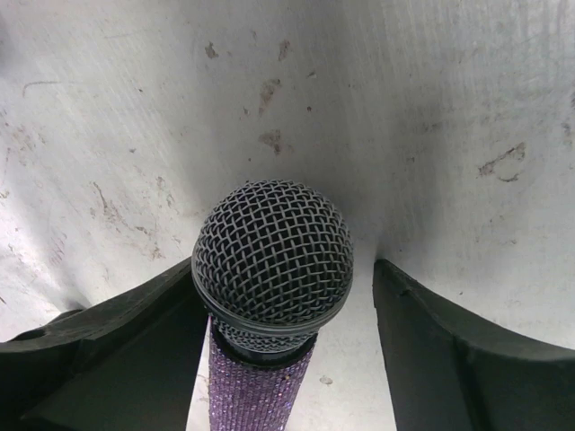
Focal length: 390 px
Guess how far the purple glitter microphone at (252, 391) is from the lens. Round it.
Answer:
14 cm
Could you tell me how far apart the point at (197, 206) and the purple glitter microphone at (252, 391) really are? Round it.
Answer:
7 cm
Has the point at (334, 265) got more than 20 cm of space between it and the camera? True or false?
Answer:
False
So how far away from us is the point at (558, 175) in this picture? Round it.
Answer:
11 cm
camera distance: the point at (398, 77) less than the point at (35, 162)? True or false?
Answer:
True
I'd like to know which is nearer the camera: the point at (333, 361) or the point at (197, 206).
Answer:
The point at (197, 206)
how far away is the point at (182, 154) from the camera in this shot
Round it.
Answer:
14 cm
How far off is the point at (333, 361) from the point at (334, 265)? Round it.
Answer:
10 cm
